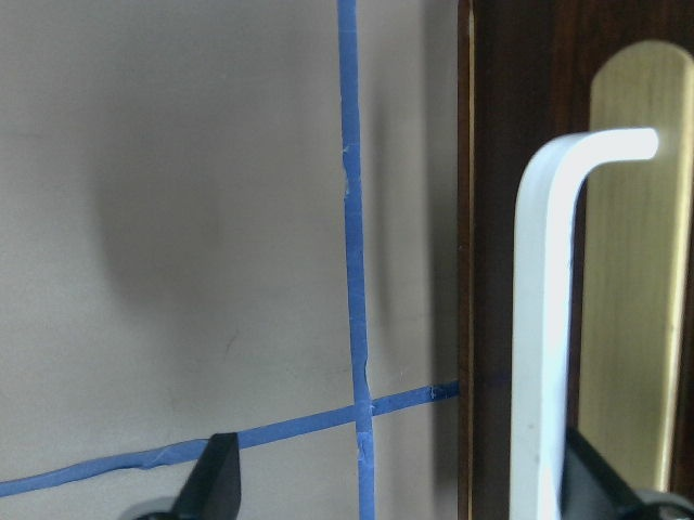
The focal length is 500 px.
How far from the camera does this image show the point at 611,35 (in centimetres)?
16.0

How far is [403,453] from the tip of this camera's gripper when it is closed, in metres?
0.16

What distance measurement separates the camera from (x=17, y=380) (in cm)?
23.0

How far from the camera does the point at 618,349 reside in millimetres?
154

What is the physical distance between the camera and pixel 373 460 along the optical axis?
0.994 feet

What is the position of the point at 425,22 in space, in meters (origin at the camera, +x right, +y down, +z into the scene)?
(0.040, -0.128, 0.271)

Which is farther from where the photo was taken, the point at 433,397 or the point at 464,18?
the point at 433,397

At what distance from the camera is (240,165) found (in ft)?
0.82

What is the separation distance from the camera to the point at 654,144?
5.53 inches

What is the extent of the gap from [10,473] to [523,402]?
0.24 m

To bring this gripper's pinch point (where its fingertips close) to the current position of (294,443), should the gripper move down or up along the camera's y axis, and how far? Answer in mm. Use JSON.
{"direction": "down", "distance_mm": 46}

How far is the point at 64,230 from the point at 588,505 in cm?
22.8

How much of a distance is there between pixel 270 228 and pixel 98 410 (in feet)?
0.40

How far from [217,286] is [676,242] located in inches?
7.77

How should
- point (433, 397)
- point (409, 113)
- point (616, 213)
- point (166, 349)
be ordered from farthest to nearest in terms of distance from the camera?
1. point (433, 397)
2. point (409, 113)
3. point (166, 349)
4. point (616, 213)

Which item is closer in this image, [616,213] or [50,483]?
[616,213]

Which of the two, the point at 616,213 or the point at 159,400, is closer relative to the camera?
the point at 616,213

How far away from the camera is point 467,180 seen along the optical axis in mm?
227

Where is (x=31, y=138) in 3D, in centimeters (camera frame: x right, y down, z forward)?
(-13.9, -5.3, 21.8)

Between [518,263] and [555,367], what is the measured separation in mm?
29

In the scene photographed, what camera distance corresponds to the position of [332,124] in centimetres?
26.3

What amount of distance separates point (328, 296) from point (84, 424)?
0.445 ft

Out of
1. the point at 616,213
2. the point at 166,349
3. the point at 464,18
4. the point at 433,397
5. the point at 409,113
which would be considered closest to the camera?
the point at 616,213

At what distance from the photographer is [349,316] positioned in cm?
28.4

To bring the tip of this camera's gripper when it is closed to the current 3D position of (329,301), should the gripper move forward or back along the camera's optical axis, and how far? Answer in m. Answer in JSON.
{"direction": "forward", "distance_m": 0.117}

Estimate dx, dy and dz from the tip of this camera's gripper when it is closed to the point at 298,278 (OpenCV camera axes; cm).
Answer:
(-4.0, -4.8, 10.9)

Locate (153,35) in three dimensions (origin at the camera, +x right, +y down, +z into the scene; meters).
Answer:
(-0.090, -0.102, 0.227)
